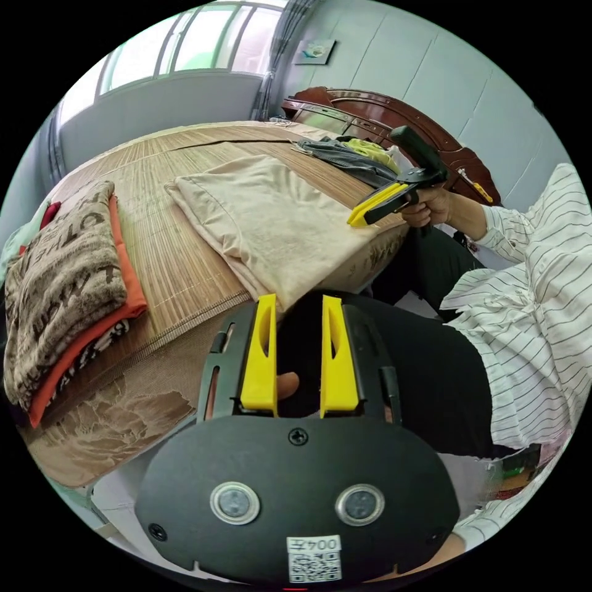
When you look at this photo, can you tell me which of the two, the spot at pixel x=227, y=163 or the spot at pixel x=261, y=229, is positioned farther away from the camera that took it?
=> spot at pixel x=227, y=163
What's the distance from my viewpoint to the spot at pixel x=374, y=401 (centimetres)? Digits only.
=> 6.1
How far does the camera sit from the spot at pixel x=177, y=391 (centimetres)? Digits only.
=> 19.1
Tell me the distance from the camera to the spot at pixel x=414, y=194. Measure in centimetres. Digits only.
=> 20.8
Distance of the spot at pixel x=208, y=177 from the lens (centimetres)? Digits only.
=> 31.2
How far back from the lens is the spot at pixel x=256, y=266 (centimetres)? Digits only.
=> 22.3
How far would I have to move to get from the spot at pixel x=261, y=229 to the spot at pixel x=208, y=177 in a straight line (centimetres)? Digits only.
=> 23.3
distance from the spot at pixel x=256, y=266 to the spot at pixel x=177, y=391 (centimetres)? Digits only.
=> 21.0
